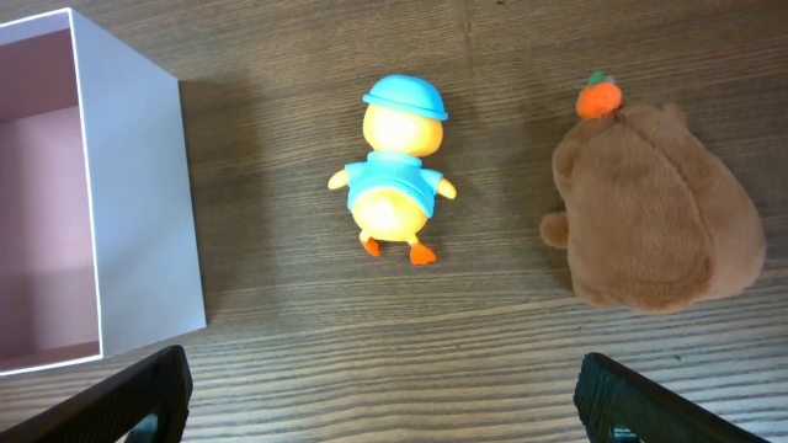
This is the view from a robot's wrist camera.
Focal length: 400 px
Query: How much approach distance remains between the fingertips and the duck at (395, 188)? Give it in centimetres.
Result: Around 14.3 cm.
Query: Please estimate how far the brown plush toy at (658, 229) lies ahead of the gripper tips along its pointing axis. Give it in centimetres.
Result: Around 9.0 cm.
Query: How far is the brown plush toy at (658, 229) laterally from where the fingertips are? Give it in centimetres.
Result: Right: 12.1 cm.
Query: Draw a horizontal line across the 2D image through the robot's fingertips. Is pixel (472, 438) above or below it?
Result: Below.
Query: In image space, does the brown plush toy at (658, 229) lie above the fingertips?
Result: Yes.
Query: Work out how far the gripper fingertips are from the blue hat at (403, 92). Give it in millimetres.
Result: Around 180 mm.
